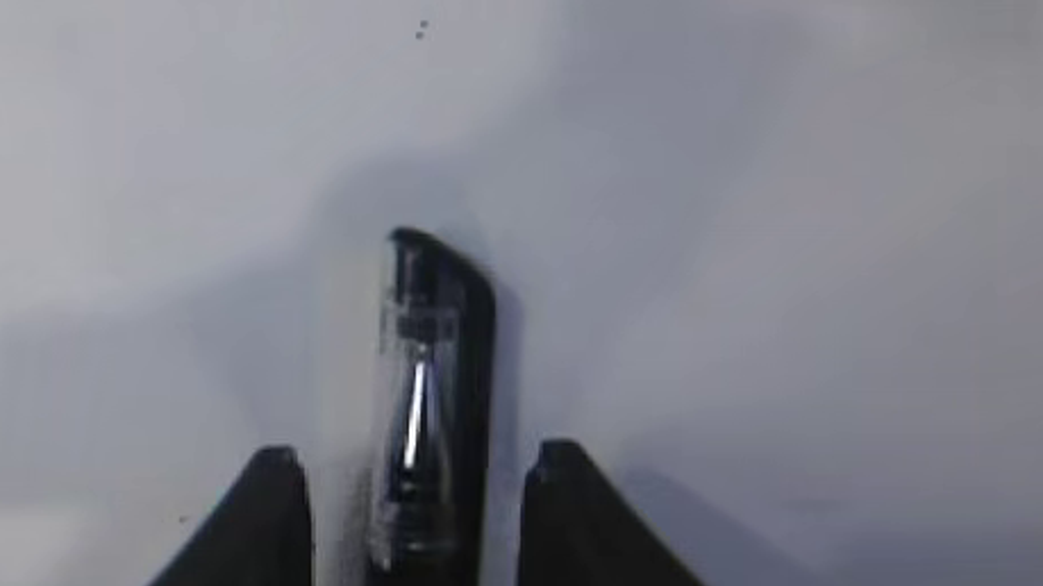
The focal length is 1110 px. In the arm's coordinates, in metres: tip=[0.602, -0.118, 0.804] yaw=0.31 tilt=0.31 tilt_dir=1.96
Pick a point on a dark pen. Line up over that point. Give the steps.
Dark pen: pixel (439, 310)
Spot straight below the gripper: (410, 458)
Error right in the image ≈ 0.003 m
Error up in the image ≈ 0.017 m
Image right, in the arm's axes = (cos(yaw), sin(yaw)) = (cos(0.31), sin(0.31)) = (0.952, 0.305)
Image up, in the arm's axes = (-sin(yaw), cos(yaw)) = (-0.305, 0.952)
Move = error right × image right + error up × image up = 0.003 × (0.952, 0.305) + 0.017 × (-0.305, 0.952) = (-0.002, 0.017) m
New position = tip + move = (0.602, -0.118) + (-0.002, 0.017) = (0.600, -0.101) m
Length of the move = √((-0.002)² + 0.017²) = 0.017 m
Lined up before the move (within 0.02 m)? 0.017 < 0.02, so yes
